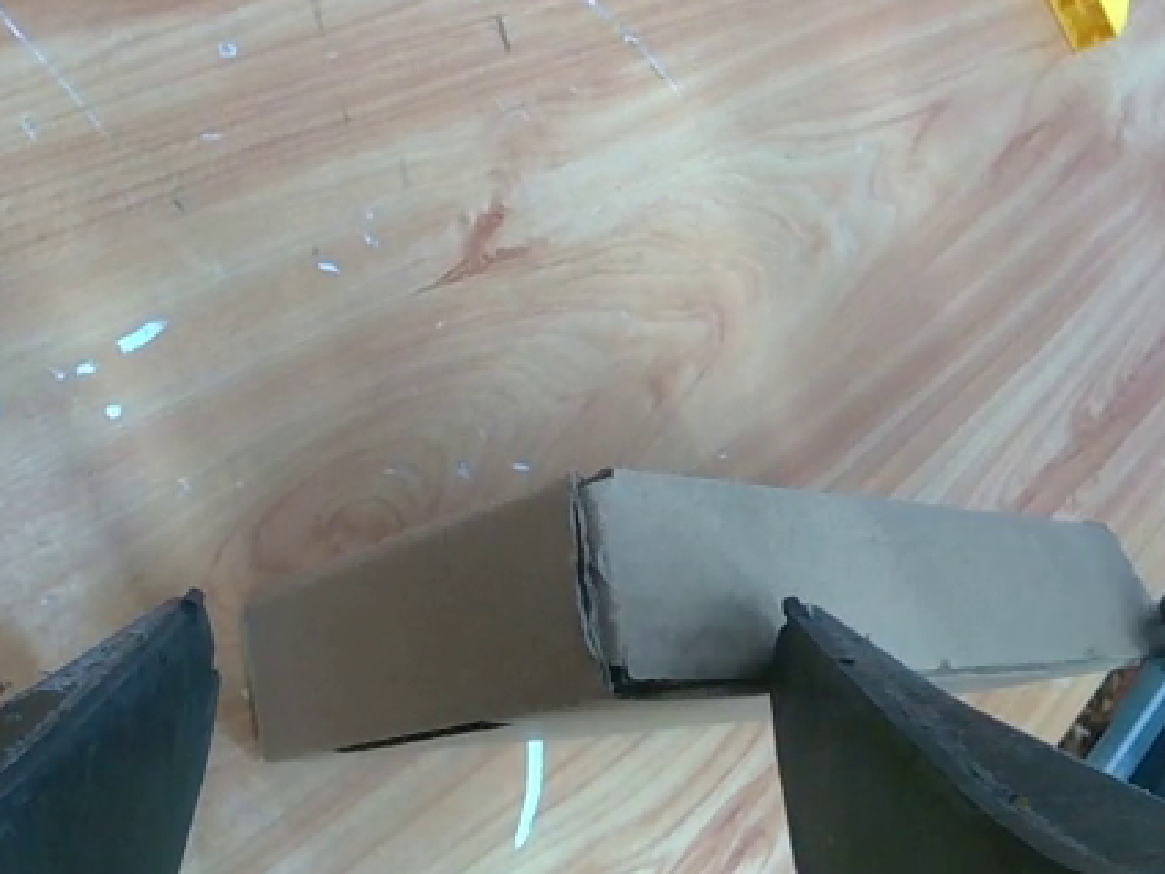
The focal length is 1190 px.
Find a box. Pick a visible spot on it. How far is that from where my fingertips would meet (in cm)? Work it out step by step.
Where the fingertips would meet: at (489, 629), depth ≈ 14.9 cm
Box: at (571, 615), depth ≈ 13.1 cm
Forward = object depth - fingertip depth = 13.1 - 14.9 = -1.8 cm
Right of the fingertips ≈ 0.9 cm
Down from the fingertips ≈ -0.4 cm
Straight-line distance = √(forward² + right² + down²) = √((-1.8)² + 0.9² + (-0.4)²) = 2.1 cm
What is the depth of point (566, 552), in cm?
13.2
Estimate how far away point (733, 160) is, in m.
0.286
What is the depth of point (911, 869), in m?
0.098
